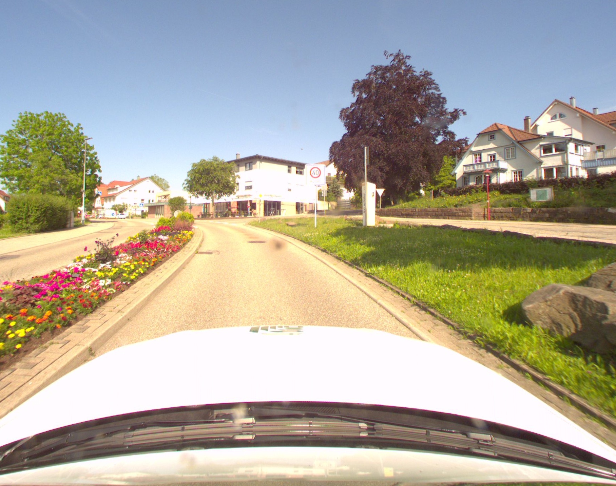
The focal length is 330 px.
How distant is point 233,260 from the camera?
9.03 meters

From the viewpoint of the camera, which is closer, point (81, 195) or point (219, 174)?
point (81, 195)

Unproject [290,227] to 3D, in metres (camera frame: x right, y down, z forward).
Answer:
(-1.05, -0.86, 18.24)

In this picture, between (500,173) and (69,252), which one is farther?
(500,173)

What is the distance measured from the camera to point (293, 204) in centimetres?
5294

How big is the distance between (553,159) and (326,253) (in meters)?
38.8

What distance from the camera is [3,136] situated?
93.9 ft

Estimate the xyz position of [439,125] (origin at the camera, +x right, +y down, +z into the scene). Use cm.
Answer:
(1410, -1268, 3629)

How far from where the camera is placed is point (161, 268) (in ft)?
23.6

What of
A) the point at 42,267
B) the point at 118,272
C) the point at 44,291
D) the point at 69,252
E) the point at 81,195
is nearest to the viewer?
the point at 44,291

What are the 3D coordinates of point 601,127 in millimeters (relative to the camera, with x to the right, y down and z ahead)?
(39496, -15816, 47873)

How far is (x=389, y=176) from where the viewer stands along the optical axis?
3489cm

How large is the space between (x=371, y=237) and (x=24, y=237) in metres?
16.6

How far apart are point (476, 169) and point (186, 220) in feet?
128

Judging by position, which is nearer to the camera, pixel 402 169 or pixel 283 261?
pixel 283 261

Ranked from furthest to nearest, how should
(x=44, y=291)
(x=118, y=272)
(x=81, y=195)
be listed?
1. (x=81, y=195)
2. (x=118, y=272)
3. (x=44, y=291)

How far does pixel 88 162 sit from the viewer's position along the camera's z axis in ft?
109

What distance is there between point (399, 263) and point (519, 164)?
4114cm

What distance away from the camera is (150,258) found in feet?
25.1

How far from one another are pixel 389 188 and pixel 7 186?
36.8 m

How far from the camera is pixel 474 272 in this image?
565cm

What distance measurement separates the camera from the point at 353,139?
113 ft

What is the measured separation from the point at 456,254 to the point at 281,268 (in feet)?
12.0
